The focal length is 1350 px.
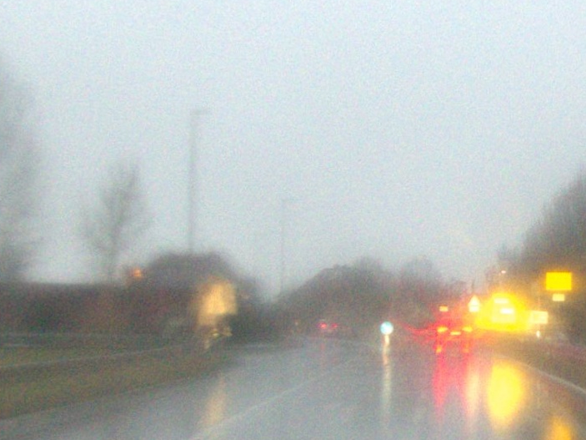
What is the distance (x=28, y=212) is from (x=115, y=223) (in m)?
14.2

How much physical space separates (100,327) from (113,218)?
70.5 ft

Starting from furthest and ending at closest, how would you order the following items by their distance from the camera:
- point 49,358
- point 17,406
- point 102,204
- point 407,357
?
point 407,357 → point 49,358 → point 102,204 → point 17,406

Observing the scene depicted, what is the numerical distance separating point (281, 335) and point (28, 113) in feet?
154

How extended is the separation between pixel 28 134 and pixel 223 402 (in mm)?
41136

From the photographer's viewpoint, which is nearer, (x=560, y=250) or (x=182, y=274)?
(x=560, y=250)

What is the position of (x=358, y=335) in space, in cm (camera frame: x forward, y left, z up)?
(6944, -331, -564)

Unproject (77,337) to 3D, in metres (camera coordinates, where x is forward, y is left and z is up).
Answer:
(58.46, 8.95, -4.77)

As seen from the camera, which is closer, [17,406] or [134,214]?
[17,406]

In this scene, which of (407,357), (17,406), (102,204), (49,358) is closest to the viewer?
(17,406)

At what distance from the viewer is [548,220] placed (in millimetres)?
47628

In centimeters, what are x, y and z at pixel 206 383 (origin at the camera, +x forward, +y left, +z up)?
(7228, 457, -827)

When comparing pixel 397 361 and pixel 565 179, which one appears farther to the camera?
pixel 397 361

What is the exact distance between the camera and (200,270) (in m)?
72.5

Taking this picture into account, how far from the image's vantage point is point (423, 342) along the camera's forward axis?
69117 millimetres

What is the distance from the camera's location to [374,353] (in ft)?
227

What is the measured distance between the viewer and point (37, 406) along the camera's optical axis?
2701 cm

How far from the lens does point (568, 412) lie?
47241 millimetres

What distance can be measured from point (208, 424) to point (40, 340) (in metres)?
15.6

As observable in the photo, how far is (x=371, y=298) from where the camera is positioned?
6941 centimetres

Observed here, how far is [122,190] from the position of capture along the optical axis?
47.4 metres

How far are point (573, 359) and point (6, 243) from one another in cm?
2280

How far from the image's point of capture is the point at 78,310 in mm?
69047
